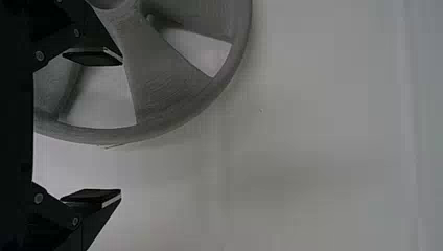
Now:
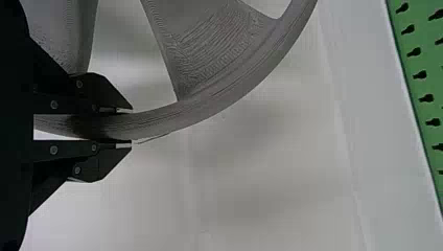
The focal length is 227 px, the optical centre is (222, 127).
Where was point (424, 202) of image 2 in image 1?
out of view
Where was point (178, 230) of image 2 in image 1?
[201, 237]
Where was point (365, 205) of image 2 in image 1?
[426, 228]
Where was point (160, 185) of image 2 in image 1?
[184, 185]
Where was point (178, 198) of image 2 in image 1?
[203, 201]
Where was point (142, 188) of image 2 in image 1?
[164, 187]
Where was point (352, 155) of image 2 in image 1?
[418, 166]
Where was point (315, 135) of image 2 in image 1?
[373, 138]
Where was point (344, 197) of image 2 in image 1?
[400, 215]
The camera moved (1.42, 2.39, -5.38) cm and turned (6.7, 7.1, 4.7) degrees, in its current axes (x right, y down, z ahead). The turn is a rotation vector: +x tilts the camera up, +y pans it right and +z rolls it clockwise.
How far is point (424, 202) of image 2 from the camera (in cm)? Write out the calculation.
In image 1: out of view, so can't triangulate
Estimated depth ≈ 44.0 cm
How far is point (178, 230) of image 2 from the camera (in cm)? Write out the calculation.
In image 1: (201, 237)
Lens distortion: small
Without the rotation = (201, 237) rotated by (-6.7, -7.1, -4.7) degrees = (181, 277)
Parallax in y = 277 − 230 = 47 px
Pixels from centre = 277 − 127 = 150 px
Depth = (focal length × move down − pixels from centre × move ahead) ÷ parallax = (227 × 2.39 − 150 × (-5.38)) ÷ 47 = (542.53 − (-807)) ÷ 47 = 1349.53 ÷ 47 = 28.7 cm
